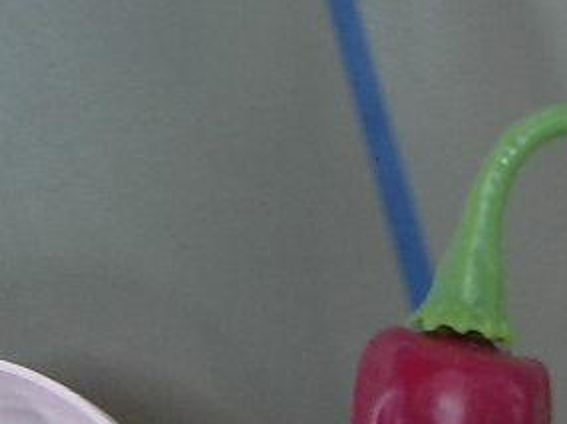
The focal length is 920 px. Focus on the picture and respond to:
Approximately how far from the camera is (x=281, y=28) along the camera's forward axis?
29.6 centimetres

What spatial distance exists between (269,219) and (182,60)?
2.49 inches

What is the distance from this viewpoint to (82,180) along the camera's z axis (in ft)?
1.049

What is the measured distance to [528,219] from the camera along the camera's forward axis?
0.855 ft

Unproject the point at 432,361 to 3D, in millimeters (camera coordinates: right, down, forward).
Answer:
(18, 18, 114)

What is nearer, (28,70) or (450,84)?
(450,84)

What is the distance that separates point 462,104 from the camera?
271 millimetres

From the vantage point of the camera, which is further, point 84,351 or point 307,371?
point 84,351

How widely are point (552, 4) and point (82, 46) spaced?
0.161 m

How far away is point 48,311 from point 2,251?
28 millimetres

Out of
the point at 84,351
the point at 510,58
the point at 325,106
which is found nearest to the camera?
the point at 510,58

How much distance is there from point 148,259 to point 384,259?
0.264 ft

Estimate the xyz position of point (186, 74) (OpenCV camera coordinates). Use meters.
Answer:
(-0.032, -0.046, 0.308)

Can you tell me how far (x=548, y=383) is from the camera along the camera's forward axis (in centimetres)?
12.0

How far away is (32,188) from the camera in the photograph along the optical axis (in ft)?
1.076

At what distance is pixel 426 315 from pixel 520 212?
0.470 ft

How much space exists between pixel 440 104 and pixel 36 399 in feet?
0.521

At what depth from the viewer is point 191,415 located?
0.299 meters

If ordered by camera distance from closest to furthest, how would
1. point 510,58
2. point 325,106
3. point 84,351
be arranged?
1. point 510,58
2. point 325,106
3. point 84,351

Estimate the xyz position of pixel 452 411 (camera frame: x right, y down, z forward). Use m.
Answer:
(0.020, 0.024, 0.110)

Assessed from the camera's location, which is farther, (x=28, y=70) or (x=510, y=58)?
(x=28, y=70)

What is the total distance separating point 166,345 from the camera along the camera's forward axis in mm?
303

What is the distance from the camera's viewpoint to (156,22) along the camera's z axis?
315mm
